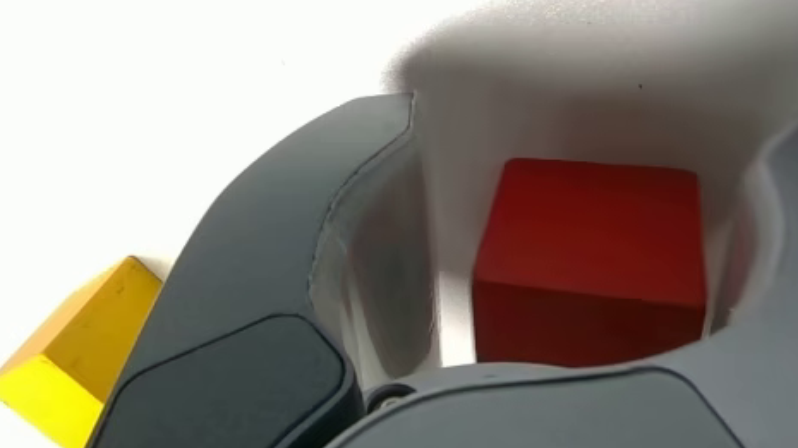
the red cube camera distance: 0.113 metres
